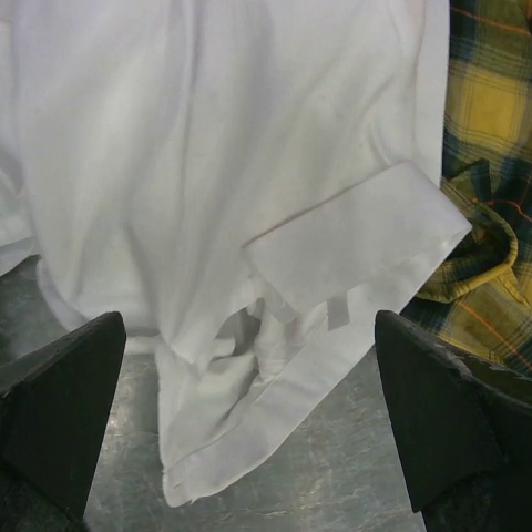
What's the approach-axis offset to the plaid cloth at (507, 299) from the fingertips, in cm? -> That'd be 9.1 centimeters.
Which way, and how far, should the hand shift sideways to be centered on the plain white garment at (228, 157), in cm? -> That's 0.9 centimeters left.
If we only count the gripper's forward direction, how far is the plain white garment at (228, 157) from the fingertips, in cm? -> About 9.4 centimeters.
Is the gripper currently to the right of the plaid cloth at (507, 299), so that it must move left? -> nope
